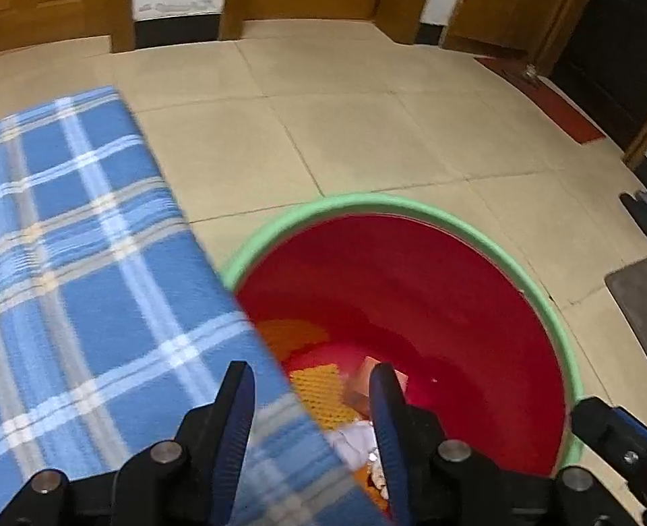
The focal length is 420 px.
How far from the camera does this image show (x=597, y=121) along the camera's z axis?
1.974 metres

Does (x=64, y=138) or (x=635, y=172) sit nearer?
(x=64, y=138)

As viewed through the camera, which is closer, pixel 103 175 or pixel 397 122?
pixel 103 175

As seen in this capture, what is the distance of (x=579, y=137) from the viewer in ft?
5.727

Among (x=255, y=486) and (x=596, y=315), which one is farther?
(x=596, y=315)

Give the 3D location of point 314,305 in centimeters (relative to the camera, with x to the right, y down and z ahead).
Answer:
(-0.8, 3.6, 35.5)

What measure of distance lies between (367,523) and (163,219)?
0.594 ft

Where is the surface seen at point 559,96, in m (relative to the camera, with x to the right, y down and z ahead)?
(1.407, -0.997, 2.041)

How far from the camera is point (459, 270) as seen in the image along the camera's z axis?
0.310 meters

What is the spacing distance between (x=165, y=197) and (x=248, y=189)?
81.0cm

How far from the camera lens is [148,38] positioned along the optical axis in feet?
4.416

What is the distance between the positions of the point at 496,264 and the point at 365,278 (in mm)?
107

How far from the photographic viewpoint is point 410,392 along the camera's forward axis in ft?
1.434

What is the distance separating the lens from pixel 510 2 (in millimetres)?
1771

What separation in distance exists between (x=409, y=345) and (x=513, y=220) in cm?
92.9

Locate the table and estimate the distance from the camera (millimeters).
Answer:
[52, 240], 190 millimeters

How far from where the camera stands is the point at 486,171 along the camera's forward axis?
1.298 meters

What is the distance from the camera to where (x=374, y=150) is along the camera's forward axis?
1222mm
